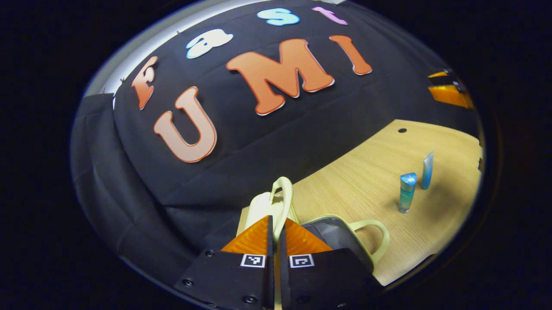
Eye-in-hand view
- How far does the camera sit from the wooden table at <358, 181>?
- Roughly 46.8 centimeters.
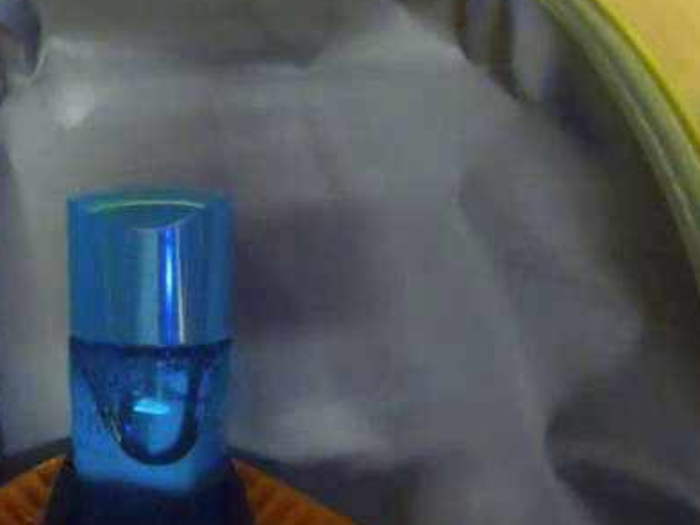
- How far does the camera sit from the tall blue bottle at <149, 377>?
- Roughly 11.2 centimeters.
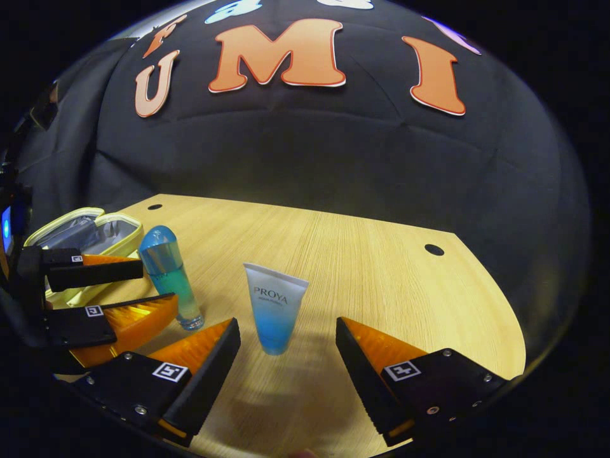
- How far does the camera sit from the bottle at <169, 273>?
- Roughly 15.3 centimeters.
